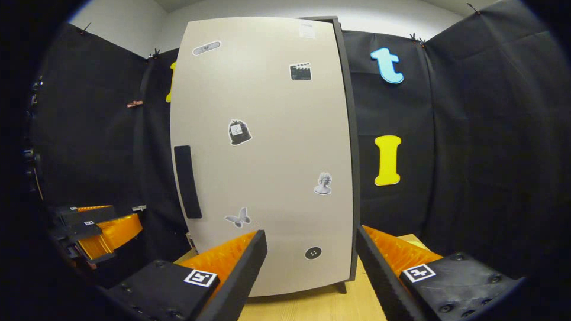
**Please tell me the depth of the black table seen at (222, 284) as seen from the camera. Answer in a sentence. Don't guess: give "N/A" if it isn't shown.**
N/A

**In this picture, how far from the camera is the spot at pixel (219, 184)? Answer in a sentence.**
The picture puts the spot at pixel (219, 184) at a depth of 27.7 cm.

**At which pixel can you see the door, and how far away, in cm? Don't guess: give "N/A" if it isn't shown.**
(262, 158), 28.8 cm

